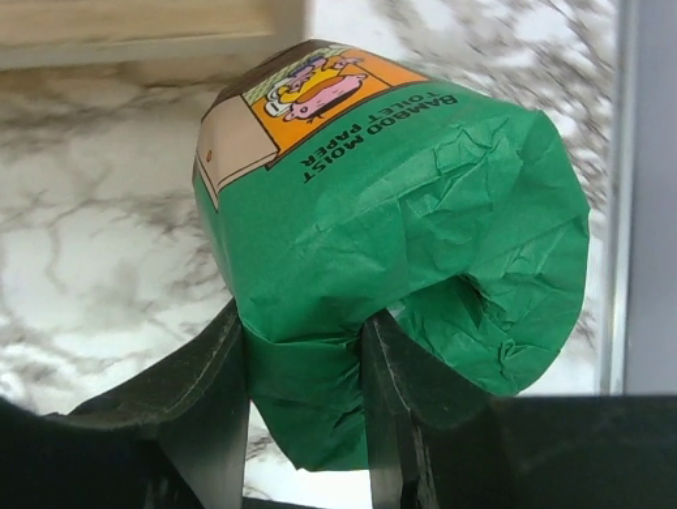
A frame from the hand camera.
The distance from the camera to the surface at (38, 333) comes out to 38 cm.
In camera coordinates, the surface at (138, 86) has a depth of 42 cm.
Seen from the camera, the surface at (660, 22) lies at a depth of 48 cm.
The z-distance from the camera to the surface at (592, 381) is 42 cm.
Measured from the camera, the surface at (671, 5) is 47 cm away.
